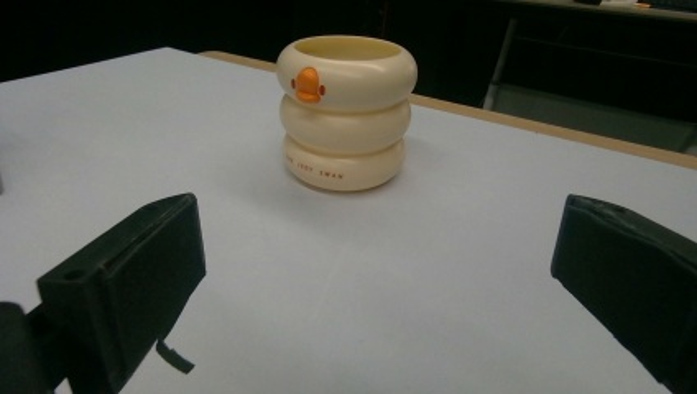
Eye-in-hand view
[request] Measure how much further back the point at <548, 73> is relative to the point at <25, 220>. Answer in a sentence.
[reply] The front-to-back separation from the point at <25, 220> back to the point at <548, 73> is 48.4 inches.
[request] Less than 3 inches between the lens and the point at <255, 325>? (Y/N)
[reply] N
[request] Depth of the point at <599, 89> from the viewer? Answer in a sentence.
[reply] In camera coordinates, the point at <599, 89> has a depth of 54.7 inches.
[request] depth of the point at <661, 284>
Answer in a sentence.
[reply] Judging by eye, the point at <661, 284> is 2.5 inches from the camera.
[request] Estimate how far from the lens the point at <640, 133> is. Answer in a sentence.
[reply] Seen from the camera, the point at <640, 133> lies at a depth of 53.2 inches.
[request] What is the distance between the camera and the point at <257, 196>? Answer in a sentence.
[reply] Seen from the camera, the point at <257, 196> lies at a depth of 10.7 inches.
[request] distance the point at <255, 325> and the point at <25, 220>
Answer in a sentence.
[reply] The point at <25, 220> lies at a distance from the point at <255, 325> of about 7.2 inches.
